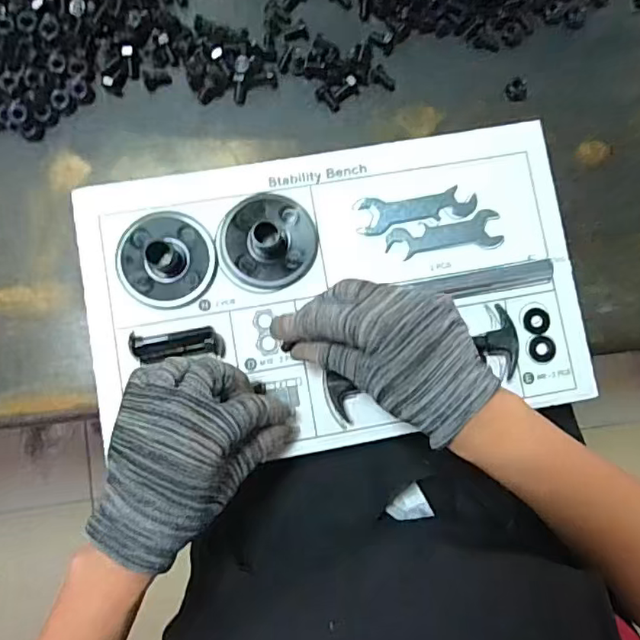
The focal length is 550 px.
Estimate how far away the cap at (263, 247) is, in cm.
41.1
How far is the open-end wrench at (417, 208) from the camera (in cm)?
43.2
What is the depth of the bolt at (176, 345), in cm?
40.1
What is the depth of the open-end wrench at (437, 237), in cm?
43.0
